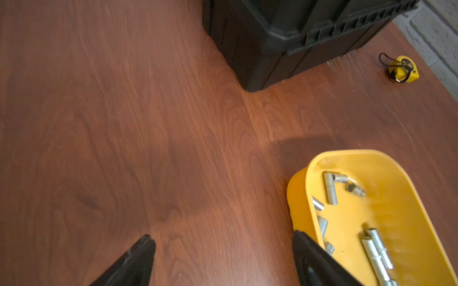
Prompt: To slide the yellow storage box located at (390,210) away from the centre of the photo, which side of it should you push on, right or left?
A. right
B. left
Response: B. left

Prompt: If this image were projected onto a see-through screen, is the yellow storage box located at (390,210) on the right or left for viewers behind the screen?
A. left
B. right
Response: A. left

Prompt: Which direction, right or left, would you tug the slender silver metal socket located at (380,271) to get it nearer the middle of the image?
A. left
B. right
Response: A. left

